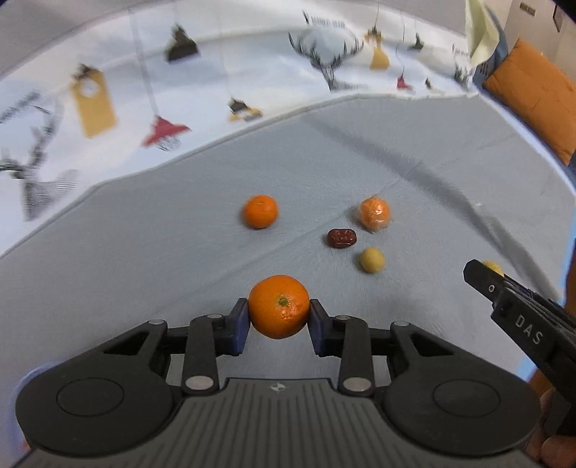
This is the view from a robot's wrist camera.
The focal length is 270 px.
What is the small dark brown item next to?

It is next to an orange fruit and a small yellowish one on the grey surface.

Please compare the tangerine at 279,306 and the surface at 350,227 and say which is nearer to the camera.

the tangerine at 279,306

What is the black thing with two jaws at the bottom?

It is a robot gripper.

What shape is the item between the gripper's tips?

It is round, like a ball.

